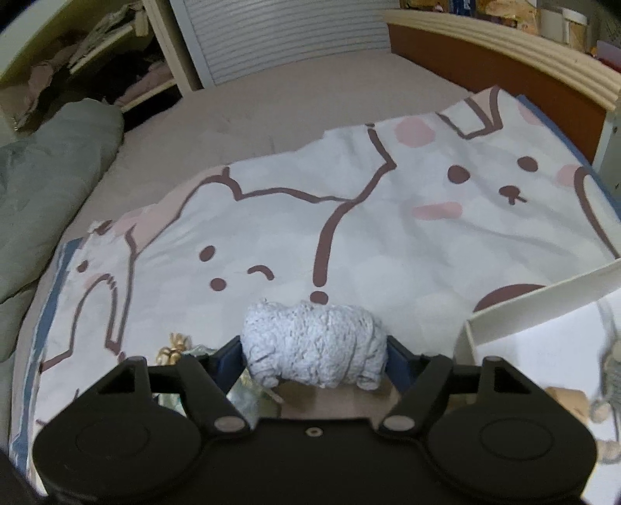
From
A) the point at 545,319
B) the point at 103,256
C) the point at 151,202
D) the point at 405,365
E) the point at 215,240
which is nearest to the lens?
the point at 405,365

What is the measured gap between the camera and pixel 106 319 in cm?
27.0

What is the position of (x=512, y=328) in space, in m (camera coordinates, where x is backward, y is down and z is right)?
(-0.152, 0.039, 0.127)

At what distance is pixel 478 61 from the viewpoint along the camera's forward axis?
321 millimetres

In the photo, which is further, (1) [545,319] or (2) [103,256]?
(2) [103,256]

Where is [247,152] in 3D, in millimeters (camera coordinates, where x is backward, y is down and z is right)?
(-410, -178, -107)

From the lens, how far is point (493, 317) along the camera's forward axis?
0.452ft

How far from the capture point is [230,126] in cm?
50.3

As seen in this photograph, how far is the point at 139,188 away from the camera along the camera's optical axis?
0.458m

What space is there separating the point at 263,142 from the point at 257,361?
390 millimetres

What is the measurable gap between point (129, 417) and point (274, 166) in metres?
0.344

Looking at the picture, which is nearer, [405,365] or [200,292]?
[405,365]

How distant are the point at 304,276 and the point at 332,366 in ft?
0.421

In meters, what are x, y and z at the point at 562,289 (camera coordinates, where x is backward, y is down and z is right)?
(-0.128, 0.013, 0.150)

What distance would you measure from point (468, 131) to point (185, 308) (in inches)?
14.48

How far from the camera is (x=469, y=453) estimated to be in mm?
41

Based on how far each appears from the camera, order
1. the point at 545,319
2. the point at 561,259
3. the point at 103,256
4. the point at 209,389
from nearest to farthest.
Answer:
the point at 209,389 < the point at 545,319 < the point at 561,259 < the point at 103,256

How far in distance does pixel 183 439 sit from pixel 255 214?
0.275m

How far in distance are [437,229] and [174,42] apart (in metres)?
0.931

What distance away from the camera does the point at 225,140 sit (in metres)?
0.467

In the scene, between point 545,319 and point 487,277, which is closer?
point 545,319

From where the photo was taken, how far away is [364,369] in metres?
0.117

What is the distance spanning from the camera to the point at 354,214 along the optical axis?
259 millimetres
